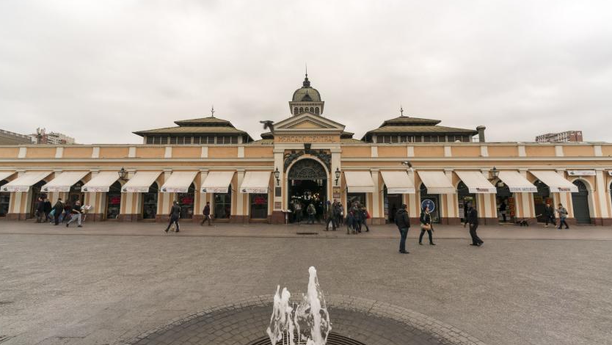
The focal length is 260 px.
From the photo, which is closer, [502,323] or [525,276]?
[502,323]

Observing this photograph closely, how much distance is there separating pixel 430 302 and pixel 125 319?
5.46 meters

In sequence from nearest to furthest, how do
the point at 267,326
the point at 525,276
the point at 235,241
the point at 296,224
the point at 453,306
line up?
the point at 267,326 < the point at 453,306 < the point at 525,276 < the point at 235,241 < the point at 296,224

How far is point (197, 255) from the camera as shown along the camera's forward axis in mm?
8895

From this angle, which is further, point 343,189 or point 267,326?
point 343,189

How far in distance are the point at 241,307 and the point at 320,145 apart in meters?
16.4

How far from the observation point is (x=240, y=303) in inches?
193

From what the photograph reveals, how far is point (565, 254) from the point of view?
940 centimetres

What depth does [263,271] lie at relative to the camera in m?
7.15

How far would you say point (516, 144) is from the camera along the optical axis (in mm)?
21123

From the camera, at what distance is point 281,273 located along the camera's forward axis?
6.97 metres

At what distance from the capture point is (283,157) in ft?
66.5

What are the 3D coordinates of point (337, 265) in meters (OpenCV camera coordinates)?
(0.95, 2.82, 7.85)

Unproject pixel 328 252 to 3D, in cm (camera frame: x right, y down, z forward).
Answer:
(85, 303, 982)

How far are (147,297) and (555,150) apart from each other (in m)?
28.4

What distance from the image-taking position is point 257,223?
66.2 feet

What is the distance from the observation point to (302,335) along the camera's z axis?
379 centimetres

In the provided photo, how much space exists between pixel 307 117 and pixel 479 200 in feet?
49.4

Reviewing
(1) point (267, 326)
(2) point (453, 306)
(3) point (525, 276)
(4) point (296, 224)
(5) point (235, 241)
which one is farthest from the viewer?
(4) point (296, 224)

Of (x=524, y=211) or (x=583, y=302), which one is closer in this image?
(x=583, y=302)

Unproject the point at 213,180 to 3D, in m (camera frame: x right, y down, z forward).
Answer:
(-7.37, 0.67, 20.54)

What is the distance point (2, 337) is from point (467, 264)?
10262 millimetres

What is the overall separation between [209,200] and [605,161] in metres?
31.6
